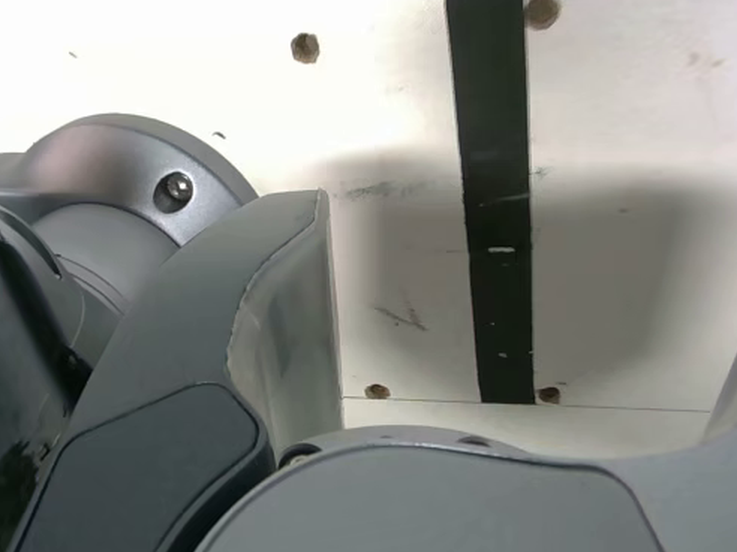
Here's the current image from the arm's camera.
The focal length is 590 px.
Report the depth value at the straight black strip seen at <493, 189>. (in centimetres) Approximately 18.1cm.
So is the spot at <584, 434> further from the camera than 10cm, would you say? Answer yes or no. Yes.
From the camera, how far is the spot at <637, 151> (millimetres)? The camera is 168mm from the spot at <637, 151>.
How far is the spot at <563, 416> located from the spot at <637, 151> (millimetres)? Estimated: 106mm.
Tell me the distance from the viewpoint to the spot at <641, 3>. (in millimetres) I'd say 147mm.
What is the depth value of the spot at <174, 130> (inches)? I'd say 7.2in.
